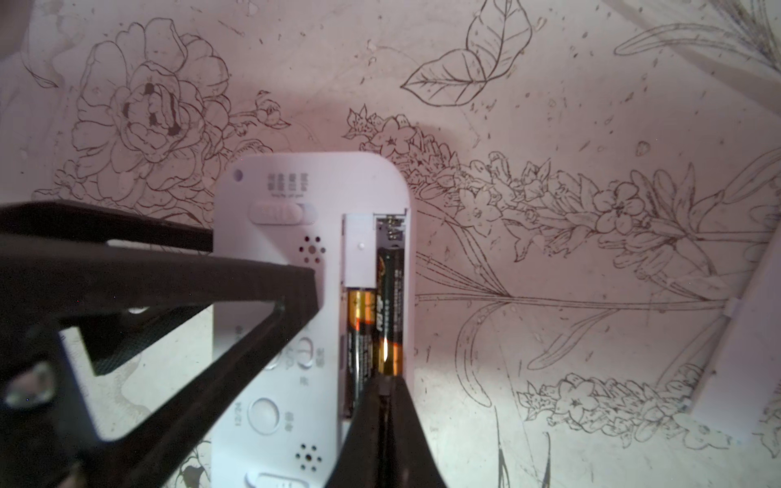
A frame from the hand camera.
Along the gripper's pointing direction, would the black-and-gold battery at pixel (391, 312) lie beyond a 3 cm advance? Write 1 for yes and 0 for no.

0

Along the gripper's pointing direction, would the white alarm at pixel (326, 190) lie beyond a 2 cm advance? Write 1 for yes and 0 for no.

1

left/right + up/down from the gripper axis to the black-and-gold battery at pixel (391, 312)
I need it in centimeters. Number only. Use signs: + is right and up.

0.2, 2.3

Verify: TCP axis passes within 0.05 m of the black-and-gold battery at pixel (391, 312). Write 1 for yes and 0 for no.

1

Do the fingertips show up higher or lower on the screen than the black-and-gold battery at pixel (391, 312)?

lower

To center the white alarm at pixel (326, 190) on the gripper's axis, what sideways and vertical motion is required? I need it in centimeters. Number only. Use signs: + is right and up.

-2.1, 5.9

